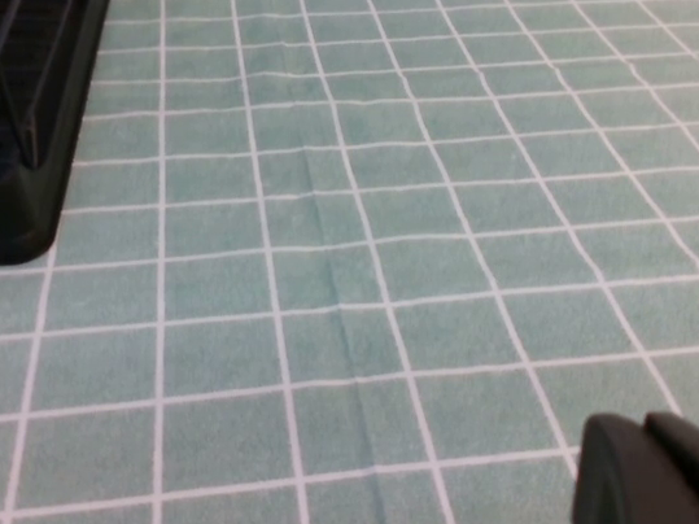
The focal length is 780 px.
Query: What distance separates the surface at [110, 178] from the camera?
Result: 15.9 inches
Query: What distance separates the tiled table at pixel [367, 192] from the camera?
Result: 16.1 inches
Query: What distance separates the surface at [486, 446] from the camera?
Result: 12.0 inches
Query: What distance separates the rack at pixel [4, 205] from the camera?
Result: 13.2 inches
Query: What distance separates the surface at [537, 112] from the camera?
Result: 18.6 inches
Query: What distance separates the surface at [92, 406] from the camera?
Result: 12.0 inches
